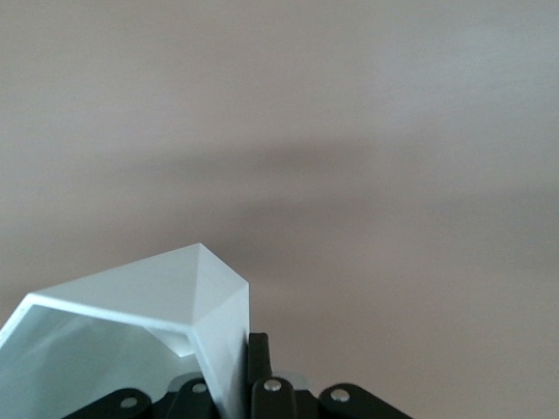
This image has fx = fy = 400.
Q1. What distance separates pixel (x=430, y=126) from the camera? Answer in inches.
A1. 14.3

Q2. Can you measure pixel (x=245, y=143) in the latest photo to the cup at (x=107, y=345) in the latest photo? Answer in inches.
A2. 11.0

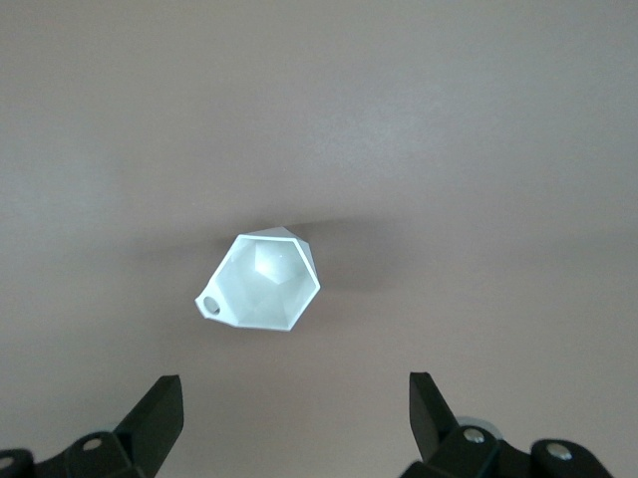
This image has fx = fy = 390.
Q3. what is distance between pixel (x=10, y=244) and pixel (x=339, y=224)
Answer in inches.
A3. 14.0

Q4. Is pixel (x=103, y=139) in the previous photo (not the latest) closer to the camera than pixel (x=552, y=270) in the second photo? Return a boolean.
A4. False

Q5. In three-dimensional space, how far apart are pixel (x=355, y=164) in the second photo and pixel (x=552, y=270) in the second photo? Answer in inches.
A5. 9.2

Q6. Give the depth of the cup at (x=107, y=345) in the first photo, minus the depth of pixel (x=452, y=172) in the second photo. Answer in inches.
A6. -8.6

